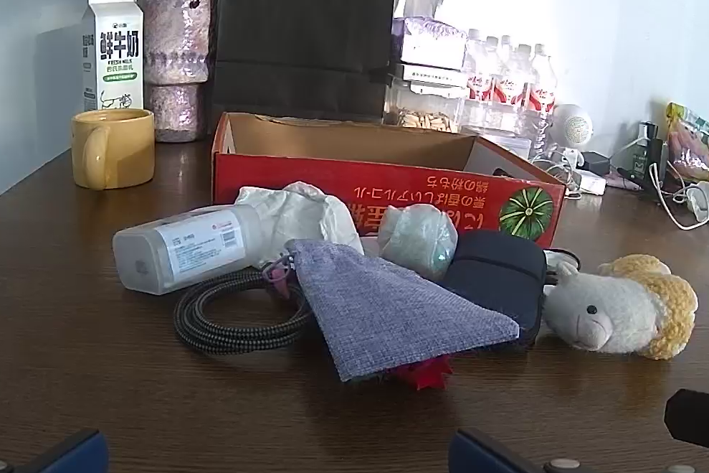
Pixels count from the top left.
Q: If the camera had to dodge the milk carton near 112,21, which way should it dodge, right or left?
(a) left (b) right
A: b
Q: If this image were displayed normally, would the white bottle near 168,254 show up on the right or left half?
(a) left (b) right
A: a
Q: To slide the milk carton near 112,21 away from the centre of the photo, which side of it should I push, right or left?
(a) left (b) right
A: b
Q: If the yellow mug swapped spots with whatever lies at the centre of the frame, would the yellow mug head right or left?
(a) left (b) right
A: b
